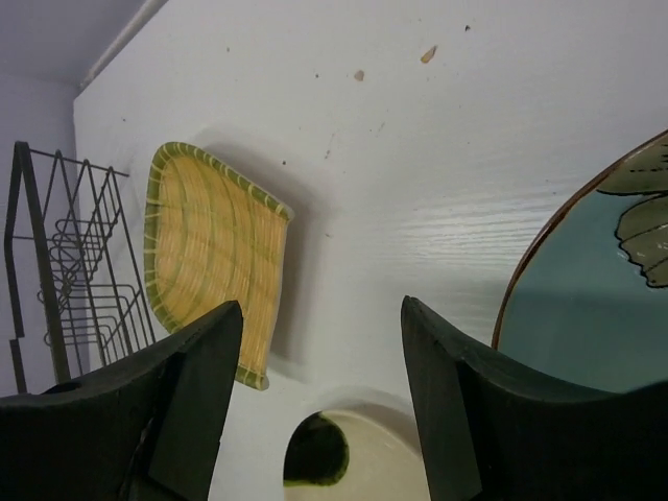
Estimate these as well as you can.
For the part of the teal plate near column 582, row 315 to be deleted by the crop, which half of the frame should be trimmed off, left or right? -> Right.
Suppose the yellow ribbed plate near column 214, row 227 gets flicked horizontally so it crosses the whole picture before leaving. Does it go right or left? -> Right.
